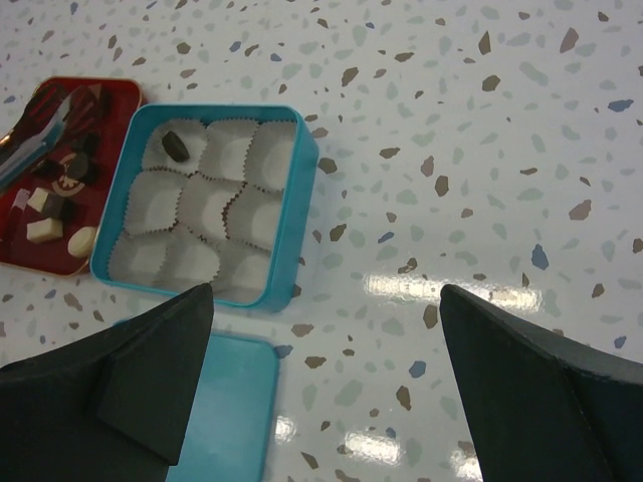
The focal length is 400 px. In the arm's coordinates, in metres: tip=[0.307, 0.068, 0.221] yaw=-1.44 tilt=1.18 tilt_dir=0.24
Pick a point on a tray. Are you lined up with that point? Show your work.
Tray: pixel (50, 258)
Going straight down, the gripper lands at: (387, 334)
Error right in the image ≈ -0.379 m
Error up in the image ≈ 0.089 m
Image right, in the arm's axes = (cos(yaw), sin(yaw)) = (cos(-1.44), sin(-1.44)) = (0.130, -0.991)
Image up, in the arm's axes = (-sin(yaw), cos(yaw)) = (0.991, 0.130)
Move = error right · image right + error up · image up = -0.379 · (0.130, -0.991) + 0.089 · (0.991, 0.130) = (0.039, 0.387) m
Goal = tip + move = (0.307, 0.068) + (0.039, 0.387) = (0.346, 0.455) m
Distance to move = √(0.039² + 0.387²) = 0.389 m
Lined up (within 0.02 m)? 0.389 ≥ 0.02, so no
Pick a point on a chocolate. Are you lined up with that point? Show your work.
Chocolate: pixel (175, 148)
Going straight down, the gripper lands at: (387, 334)
Error right in the image ≈ -0.212 m
Error up in the image ≈ 0.194 m
Image right, in the arm's axes = (cos(yaw), sin(yaw)) = (cos(-1.44), sin(-1.44)) = (0.130, -0.991)
Image up, in the arm's axes = (-sin(yaw), cos(yaw)) = (0.991, 0.130)
Move = error right · image right + error up · image up = -0.212 · (0.130, -0.991) + 0.194 · (0.991, 0.130) = (0.165, 0.235) m
Goal = tip + move = (0.307, 0.068) + (0.165, 0.235) = (0.472, 0.303) m
Distance to move = √(0.165² + 0.235²) = 0.287 m
Lined up (within 0.02 m)? 0.287 ≥ 0.02, so no
